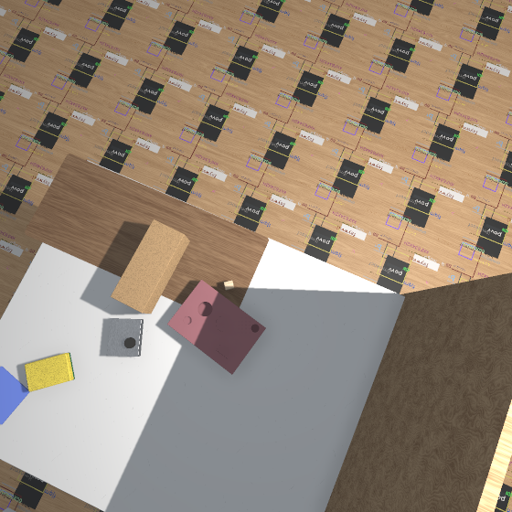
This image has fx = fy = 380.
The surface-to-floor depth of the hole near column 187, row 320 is 0.004 metres.
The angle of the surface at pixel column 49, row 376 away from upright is 90°.
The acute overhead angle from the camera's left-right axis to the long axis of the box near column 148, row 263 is 64°.
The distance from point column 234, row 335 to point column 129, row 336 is 0.282 metres.
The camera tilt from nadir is 10°.
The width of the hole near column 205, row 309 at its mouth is 0.039 metres.
